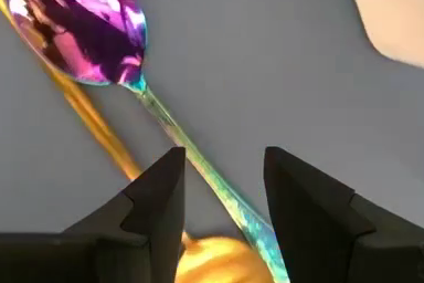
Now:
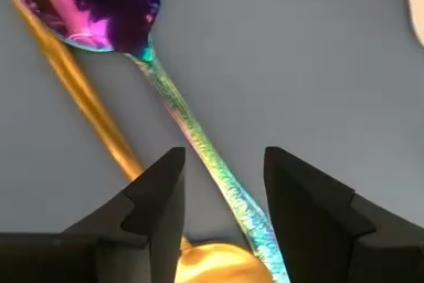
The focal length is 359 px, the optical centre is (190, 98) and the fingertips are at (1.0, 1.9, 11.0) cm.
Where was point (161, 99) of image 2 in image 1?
[156, 119]
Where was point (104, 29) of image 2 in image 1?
[103, 68]
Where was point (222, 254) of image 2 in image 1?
[222, 247]
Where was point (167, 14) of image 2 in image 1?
[155, 52]
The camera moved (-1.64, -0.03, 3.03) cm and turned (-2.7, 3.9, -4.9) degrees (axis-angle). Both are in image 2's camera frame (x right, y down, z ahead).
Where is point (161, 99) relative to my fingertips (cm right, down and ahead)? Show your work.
Same point in image 1: (156, 119)
Lens distortion: small
Without the rotation = (156, 119) rotated by (2.7, -3.9, 4.9) degrees = (130, 98)
Parallax in x = 130 - 161 = -31 px
Pixels from centre = 130 - 190 = -60 px
Depth = (focal length × move right - pixels from centre × move ahead) / parallax = (359 × (-1.64) - (-60) × 3.03) / (-31) = (-588.76 - (-181.8)) / (-31) = -406.96 / (-31) = 13.1 cm
Right of the camera = (x - centre x) × depth / focal length = (161 - 190) × 13.1 / 359 = -1.1 cm
Down from the camera = (y - centre y) × depth / focal length = (99 - 98) × 13.1 / 359 = 0.0 cm
From the fingertips = (right, down, depth) - fingertips = (-1.1, 0.0, 13.1) - (1.0, 1.9, 11.0) = (-2.1, -1.9, 2.1) cm
Is that point where the fingertips would close? no
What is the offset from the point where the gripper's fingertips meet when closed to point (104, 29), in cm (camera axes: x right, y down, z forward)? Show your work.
Same point in image 1: (103, 68)
Lens distortion: small
Without the rotation = (103, 68) rotated by (2.7, -3.9, 4.9) degrees = (80, 42)
Parallax in x = 80 - 104 = -24 px
Pixels from centre = 80 - 190 = -110 px
Depth = (focal length × move right - pixels from centre × move ahead) / parallax = (359 × (-1.64) - (-110) × 3.03) / (-24) = (-588.76 - (-333.3)) / (-24) = -255.46 / (-24) = 10.6 cm
Right of the camera = (x - centre x) × depth / focal length = (104 - 190) × 10.6 / 359 = -2.5 cm
Down from the camera = (y - centre y) × depth / focal length = (29 - 98) × 10.6 / 359 = -2.0 cm
From the fingertips = (right, down, depth) - fingertips = (-2.5, -2.0, 10.6) - (1.0, 1.9, 11.0) = (-3.5, -3.9, -0.4) cm
Is that point where the fingertips would close? no
